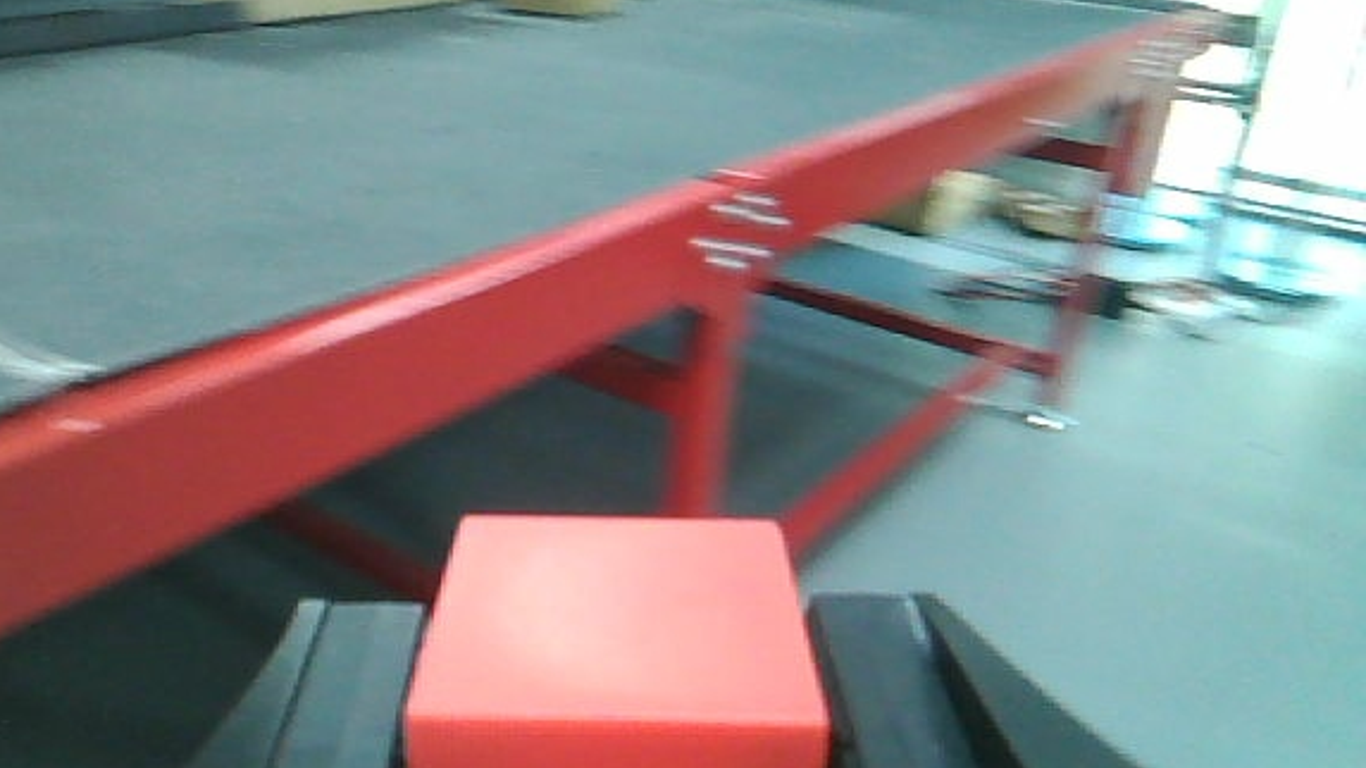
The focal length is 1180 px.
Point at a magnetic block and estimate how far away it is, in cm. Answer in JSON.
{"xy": [616, 707], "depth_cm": 9.5}
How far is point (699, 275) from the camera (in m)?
1.055
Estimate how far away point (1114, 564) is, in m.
2.026
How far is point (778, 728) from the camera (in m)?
0.095
